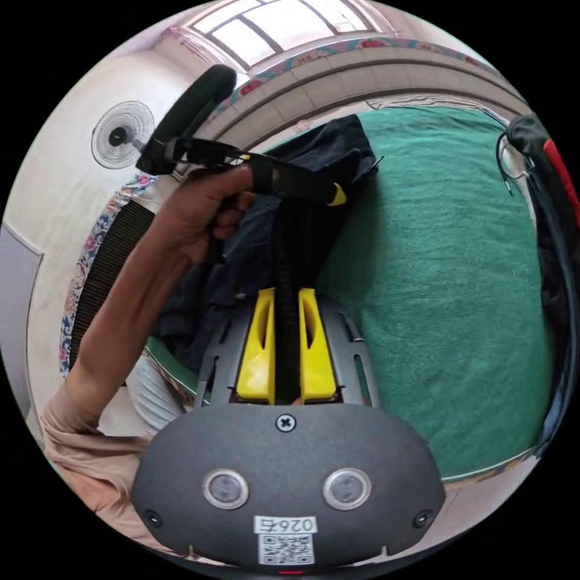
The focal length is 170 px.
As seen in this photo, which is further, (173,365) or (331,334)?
(173,365)

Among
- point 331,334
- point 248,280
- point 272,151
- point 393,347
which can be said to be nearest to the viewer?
point 331,334

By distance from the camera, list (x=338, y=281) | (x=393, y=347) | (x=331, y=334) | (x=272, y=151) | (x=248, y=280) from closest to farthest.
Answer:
(x=331, y=334), (x=393, y=347), (x=338, y=281), (x=248, y=280), (x=272, y=151)

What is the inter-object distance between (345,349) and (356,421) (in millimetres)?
36

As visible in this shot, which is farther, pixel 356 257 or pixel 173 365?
pixel 173 365

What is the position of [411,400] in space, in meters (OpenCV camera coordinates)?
(0.112, 0.096, 0.114)

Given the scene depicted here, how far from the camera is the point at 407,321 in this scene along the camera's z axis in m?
0.140

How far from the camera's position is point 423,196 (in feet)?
0.536

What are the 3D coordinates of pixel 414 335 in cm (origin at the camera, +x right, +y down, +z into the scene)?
(11.9, 3.8, 13.3)

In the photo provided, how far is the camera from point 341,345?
77 mm

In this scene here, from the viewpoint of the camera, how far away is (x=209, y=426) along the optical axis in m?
0.042

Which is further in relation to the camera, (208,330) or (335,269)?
(208,330)

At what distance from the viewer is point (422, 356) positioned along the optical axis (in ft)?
0.401

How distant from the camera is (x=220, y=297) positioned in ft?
0.981

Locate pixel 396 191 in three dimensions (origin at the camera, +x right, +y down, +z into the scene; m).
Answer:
(0.153, -0.147, 0.186)

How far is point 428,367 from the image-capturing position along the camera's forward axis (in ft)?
0.380

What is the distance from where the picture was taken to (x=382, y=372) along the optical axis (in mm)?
137

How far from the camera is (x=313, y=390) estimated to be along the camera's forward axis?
2.38 inches

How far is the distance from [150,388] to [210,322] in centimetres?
39.8

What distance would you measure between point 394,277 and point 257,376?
0.541 feet

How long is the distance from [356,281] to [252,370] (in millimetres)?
153

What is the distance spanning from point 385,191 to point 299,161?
22.6cm

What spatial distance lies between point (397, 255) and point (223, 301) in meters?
0.274
